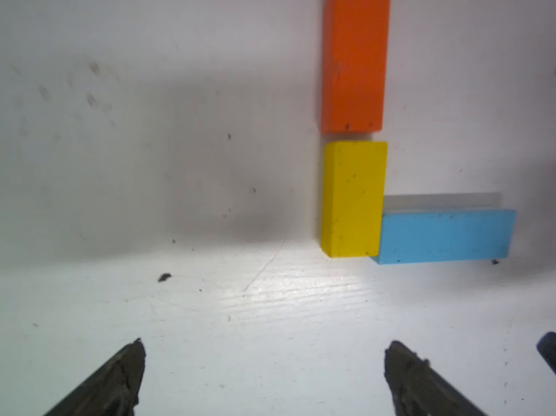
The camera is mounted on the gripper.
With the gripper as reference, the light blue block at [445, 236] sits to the right.
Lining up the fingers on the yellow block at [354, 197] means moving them 49 millimetres to the right and 36 millimetres up.
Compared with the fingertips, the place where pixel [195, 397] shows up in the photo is lower.
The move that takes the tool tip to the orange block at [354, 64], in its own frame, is 44 millimetres to the right, 96 millimetres up and 77 millimetres forward.
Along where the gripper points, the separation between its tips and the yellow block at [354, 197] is 62 millimetres.
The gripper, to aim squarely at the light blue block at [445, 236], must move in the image up.
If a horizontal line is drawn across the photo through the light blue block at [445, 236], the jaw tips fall below it.
